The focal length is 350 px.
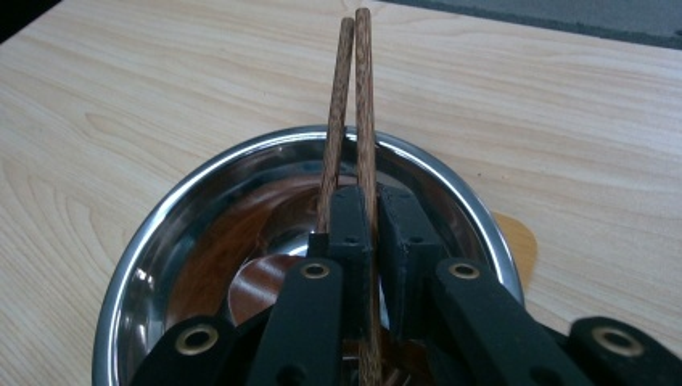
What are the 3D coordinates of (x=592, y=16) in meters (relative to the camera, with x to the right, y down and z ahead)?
(0.792, -0.552, 1.080)

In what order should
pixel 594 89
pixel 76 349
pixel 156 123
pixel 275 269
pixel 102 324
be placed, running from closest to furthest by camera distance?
pixel 102 324 < pixel 275 269 < pixel 76 349 < pixel 594 89 < pixel 156 123

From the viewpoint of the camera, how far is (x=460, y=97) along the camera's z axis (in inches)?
8.27

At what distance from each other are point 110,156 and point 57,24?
20.0 cm

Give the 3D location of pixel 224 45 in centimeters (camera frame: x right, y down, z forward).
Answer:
(-8.9, -11.5, 27.0)

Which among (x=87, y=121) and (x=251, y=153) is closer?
(x=251, y=153)

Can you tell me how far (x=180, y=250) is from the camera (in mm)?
138

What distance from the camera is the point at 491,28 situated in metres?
0.238

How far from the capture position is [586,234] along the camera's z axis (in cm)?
15.8

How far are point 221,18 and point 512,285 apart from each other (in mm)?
298

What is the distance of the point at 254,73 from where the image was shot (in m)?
0.248

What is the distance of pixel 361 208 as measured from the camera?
0.093 meters

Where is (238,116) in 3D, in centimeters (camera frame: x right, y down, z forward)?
(-6.5, -5.0, 22.7)

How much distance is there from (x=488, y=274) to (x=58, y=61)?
0.367m

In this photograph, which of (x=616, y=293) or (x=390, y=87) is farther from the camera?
(x=390, y=87)

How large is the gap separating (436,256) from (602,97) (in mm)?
188

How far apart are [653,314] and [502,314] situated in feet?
0.422

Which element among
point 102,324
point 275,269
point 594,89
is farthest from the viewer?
point 594,89

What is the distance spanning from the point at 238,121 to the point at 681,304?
23.7 cm

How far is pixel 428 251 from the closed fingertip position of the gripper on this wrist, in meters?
0.038

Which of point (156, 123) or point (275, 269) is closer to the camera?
point (275, 269)

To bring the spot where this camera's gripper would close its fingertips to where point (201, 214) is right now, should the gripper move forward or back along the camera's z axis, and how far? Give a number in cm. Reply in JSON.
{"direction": "forward", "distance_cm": 3.1}

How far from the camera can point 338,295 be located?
0.209 feet

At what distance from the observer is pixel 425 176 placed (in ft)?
0.423

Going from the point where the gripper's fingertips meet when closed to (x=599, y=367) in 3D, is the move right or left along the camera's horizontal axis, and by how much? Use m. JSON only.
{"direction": "right", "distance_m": 0.030}

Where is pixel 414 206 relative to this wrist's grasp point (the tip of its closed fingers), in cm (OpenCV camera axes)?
(1.1, -0.5, -2.0)

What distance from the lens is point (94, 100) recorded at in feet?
0.842
